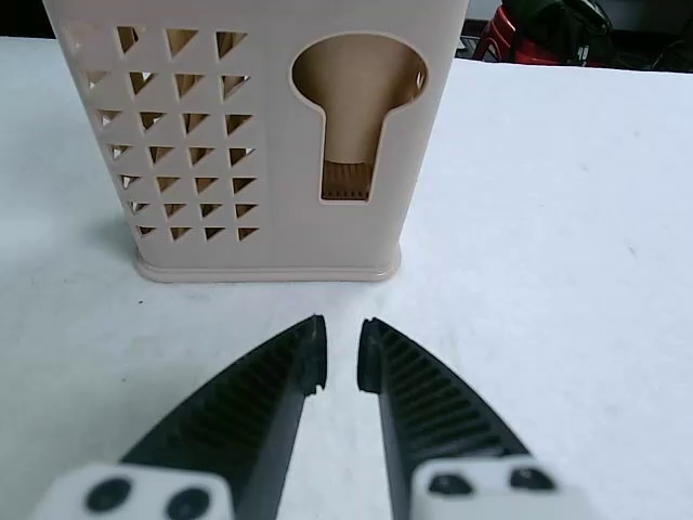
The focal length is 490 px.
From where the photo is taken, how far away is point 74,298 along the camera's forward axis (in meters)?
0.239

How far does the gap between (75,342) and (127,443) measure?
57 millimetres

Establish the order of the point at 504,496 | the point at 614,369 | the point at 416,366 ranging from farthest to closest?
the point at 614,369, the point at 416,366, the point at 504,496

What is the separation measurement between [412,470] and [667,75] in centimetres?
51.6

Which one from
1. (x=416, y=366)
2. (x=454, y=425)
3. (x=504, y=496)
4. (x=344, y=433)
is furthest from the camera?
(x=344, y=433)

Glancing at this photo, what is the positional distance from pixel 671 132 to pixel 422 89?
31.8 centimetres

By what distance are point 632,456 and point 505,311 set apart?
86 mm

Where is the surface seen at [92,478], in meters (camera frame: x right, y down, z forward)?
(-0.039, 0.033, 0.073)

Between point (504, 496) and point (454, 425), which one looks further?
point (454, 425)

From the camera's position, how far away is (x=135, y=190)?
19.6 centimetres

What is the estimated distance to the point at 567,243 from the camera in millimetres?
300

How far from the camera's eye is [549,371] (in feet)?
0.786

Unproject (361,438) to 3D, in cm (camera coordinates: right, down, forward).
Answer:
(0.3, 7.6, 20.9)

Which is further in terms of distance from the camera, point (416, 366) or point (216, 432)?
point (416, 366)

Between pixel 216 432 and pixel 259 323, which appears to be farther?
pixel 259 323

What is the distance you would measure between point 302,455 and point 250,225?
101 mm

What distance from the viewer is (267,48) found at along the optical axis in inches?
6.14

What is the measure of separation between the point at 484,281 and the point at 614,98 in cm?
25.9

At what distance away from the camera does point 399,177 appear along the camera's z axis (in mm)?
208

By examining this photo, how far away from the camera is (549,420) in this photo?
223 millimetres

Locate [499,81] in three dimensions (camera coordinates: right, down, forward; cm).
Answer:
(12.5, -15.3, 42.1)

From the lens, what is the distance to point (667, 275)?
290 millimetres

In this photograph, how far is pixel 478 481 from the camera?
0.077 meters
